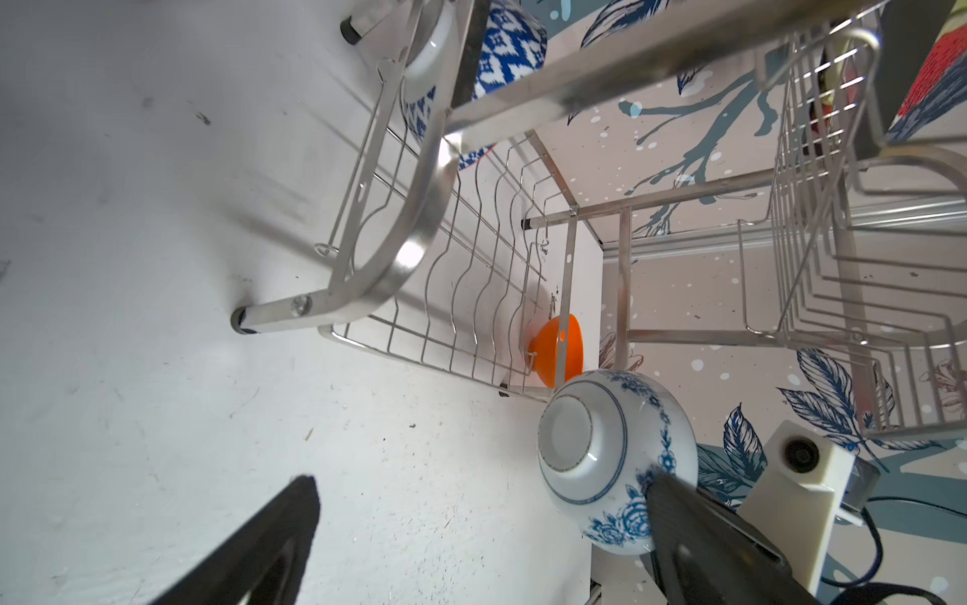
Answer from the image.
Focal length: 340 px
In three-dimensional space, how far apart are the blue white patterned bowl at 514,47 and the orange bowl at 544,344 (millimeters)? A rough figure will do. 345
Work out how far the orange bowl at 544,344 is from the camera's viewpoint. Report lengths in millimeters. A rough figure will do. 472
